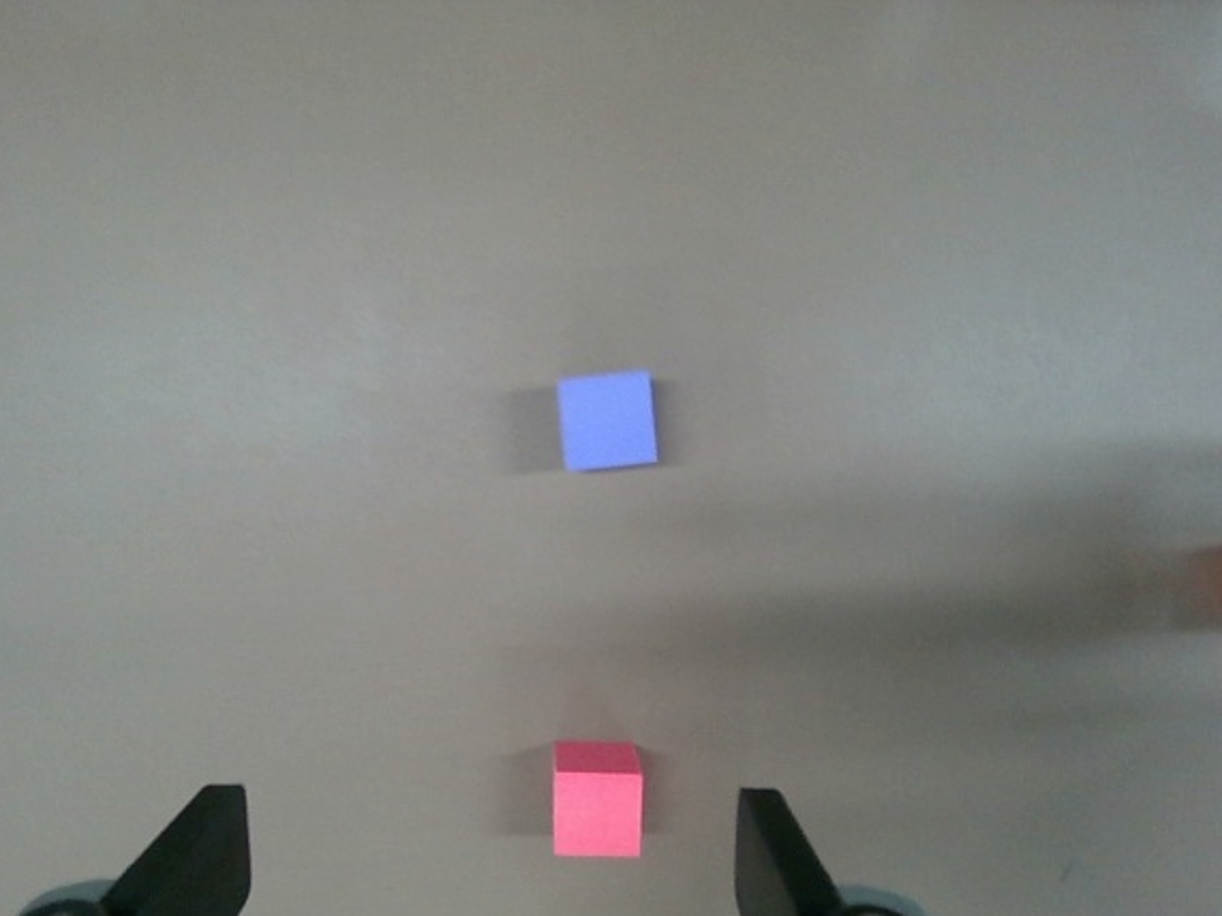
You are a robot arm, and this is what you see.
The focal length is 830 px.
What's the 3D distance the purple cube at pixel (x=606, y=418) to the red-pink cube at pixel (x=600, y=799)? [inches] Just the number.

10.5

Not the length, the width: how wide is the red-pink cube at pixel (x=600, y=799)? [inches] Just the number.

2.5

